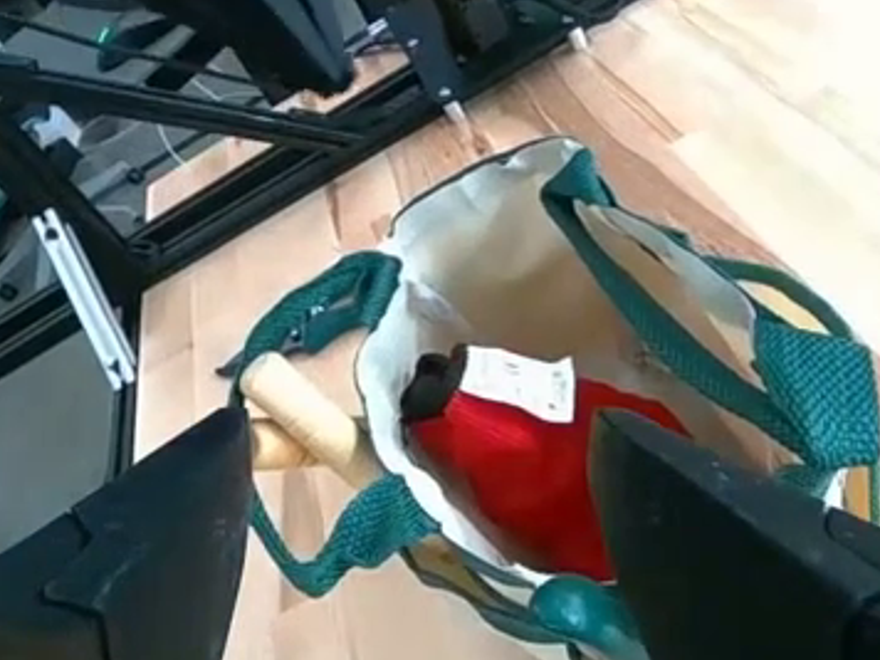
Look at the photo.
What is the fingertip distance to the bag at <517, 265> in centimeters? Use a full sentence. Measured at the fingertips, my distance to the bag is 23.0 cm.
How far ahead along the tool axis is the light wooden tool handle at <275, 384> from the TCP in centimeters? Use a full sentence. The remaining forward travel before the fingers are even with the light wooden tool handle at <275, 384> is 12.2 cm.
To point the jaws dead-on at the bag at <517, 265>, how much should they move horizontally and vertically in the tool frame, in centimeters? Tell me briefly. Move 5.4 cm to the right and 4.7 cm down.
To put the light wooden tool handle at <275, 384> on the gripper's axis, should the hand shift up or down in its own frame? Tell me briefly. Move down.
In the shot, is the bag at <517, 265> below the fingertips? No.
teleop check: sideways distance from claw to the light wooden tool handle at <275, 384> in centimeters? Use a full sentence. Centering the tool tip on the light wooden tool handle at <275, 384> calls for a sideways translation of 3.6 cm to the left.
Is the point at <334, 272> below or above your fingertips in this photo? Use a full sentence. The point at <334, 272> appears above the fingertips in the photo.
